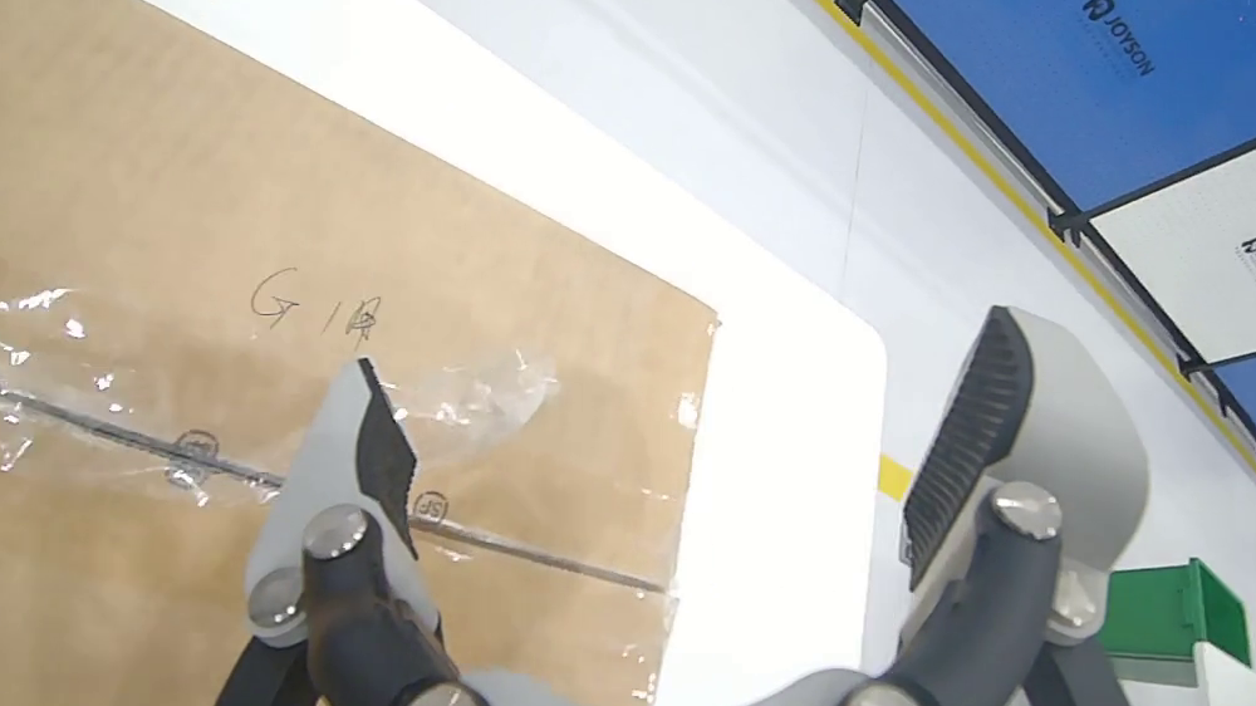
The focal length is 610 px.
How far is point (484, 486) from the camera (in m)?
0.19
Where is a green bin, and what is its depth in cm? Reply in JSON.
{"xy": [1161, 611], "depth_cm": 138.0}
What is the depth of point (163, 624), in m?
0.14
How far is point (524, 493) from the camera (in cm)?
19.8
